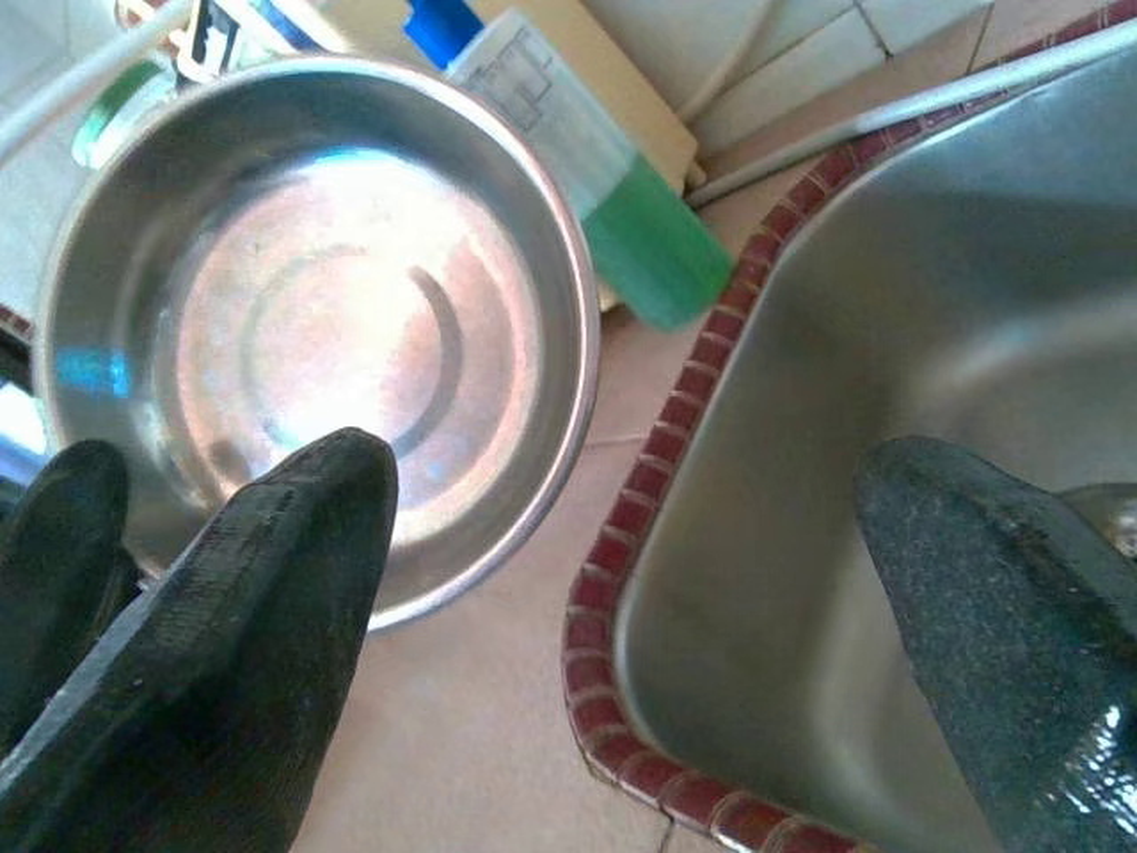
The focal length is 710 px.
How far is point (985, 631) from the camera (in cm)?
7.2
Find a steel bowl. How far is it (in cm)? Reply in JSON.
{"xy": [329, 247], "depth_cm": 22.6}
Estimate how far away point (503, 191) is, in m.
0.212
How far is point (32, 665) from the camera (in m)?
0.175
